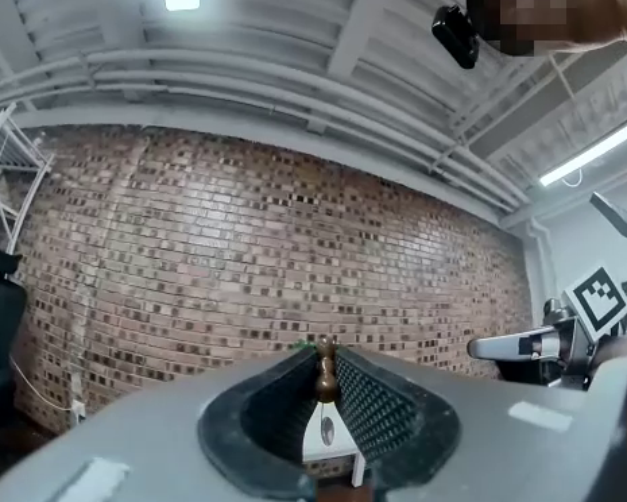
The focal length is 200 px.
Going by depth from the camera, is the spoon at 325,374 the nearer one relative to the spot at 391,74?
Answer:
yes
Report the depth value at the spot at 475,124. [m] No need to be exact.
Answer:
1.4
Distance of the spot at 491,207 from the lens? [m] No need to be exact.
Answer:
2.3
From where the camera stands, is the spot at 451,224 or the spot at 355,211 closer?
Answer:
spot at 355,211
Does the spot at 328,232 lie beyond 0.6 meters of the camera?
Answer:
yes
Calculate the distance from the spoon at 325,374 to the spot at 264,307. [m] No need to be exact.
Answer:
1.1
